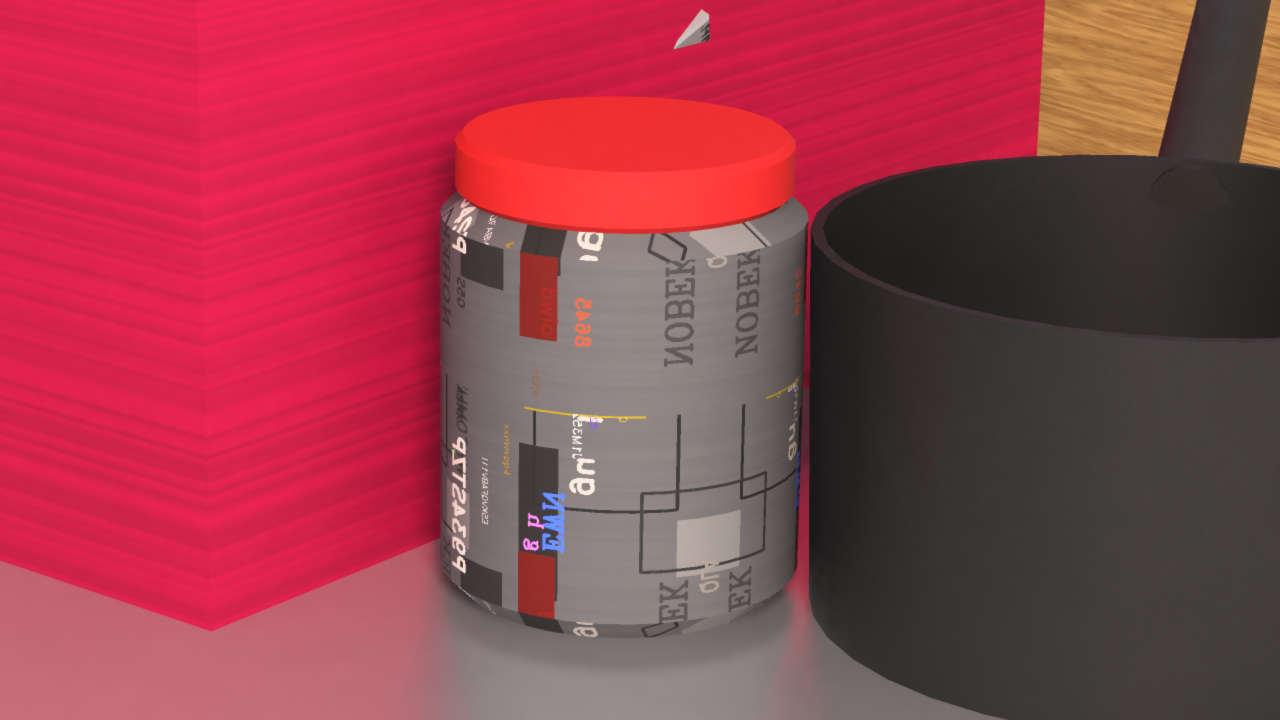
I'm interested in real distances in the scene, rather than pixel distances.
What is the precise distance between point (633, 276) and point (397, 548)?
4.88 inches

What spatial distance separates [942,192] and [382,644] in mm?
192

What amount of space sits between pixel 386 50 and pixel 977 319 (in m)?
0.170

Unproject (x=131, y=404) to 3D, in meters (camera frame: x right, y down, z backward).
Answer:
(-0.123, 0.011, -0.801)

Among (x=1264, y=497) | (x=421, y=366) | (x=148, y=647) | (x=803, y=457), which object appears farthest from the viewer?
(x=803, y=457)

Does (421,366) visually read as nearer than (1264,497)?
No

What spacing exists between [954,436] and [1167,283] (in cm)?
15.9

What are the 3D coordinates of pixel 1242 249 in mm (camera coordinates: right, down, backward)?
(159, -29, -877)

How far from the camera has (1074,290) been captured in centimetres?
88.7

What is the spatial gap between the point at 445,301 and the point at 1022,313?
0.557 ft

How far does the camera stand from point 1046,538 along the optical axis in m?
0.741

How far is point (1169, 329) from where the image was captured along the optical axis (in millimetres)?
888

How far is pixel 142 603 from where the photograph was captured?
815 millimetres

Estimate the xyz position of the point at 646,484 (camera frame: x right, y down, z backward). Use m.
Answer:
(0.002, 0.029, -0.785)

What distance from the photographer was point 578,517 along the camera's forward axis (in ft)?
2.585

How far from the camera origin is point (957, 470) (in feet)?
2.457

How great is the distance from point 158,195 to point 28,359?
0.069 metres

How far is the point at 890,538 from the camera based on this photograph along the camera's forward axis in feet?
2.524

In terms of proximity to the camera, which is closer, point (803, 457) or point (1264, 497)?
point (1264, 497)

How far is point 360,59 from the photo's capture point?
805 mm

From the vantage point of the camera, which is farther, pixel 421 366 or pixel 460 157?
pixel 421 366

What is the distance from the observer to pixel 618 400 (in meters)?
0.778

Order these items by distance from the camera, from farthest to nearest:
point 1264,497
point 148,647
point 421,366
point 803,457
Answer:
point 803,457
point 421,366
point 148,647
point 1264,497
